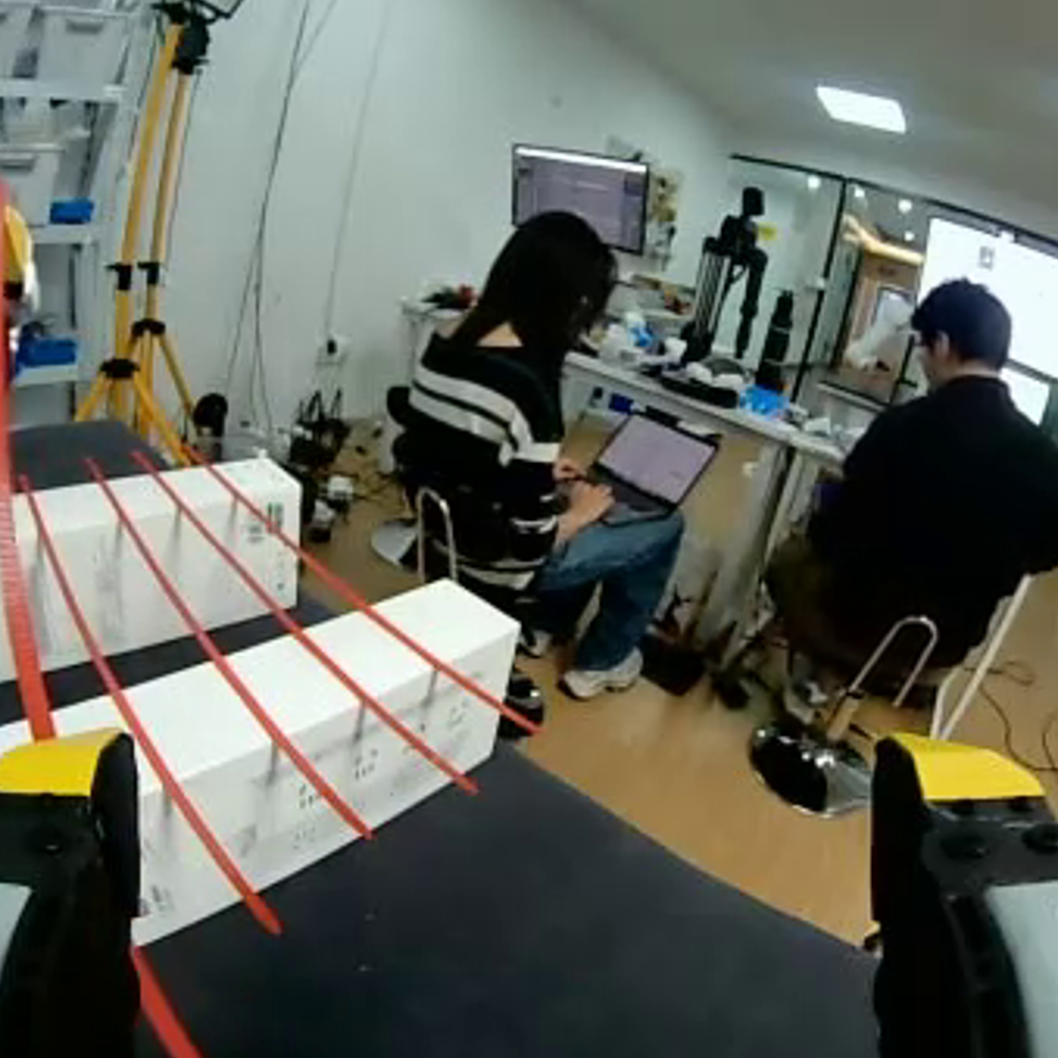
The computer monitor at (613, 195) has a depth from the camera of 2296 millimetres.
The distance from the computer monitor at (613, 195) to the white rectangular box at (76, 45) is 1911 millimetres.
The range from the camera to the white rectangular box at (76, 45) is 1269 millimetres.
